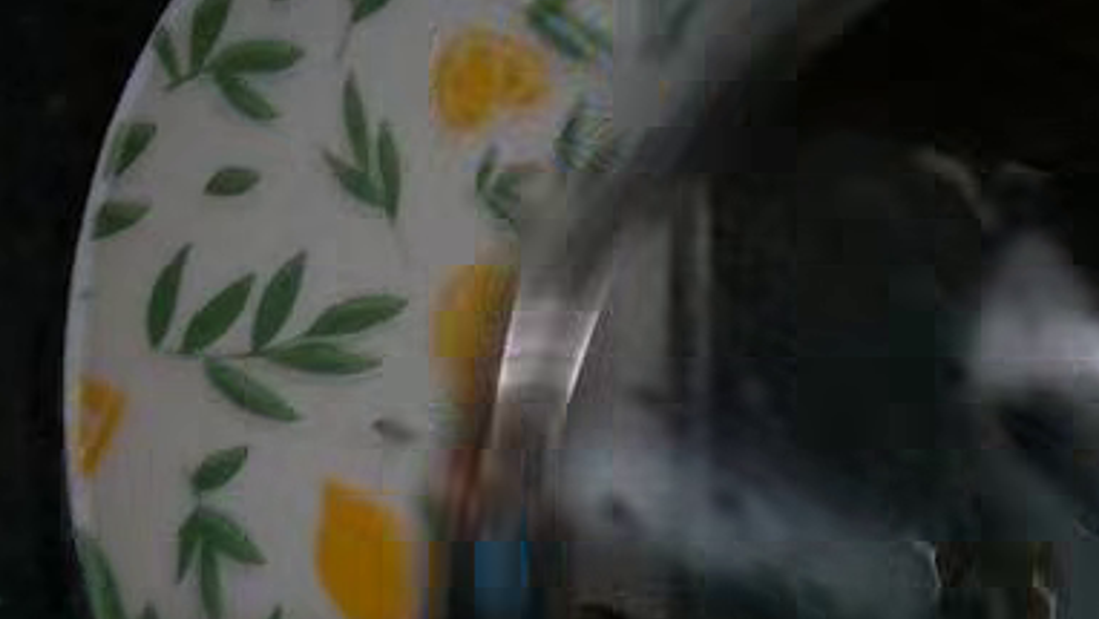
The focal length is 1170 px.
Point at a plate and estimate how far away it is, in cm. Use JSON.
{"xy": [392, 56], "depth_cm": 13.7}
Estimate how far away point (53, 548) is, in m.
0.115
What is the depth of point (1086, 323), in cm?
14.5
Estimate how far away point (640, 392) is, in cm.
12.2
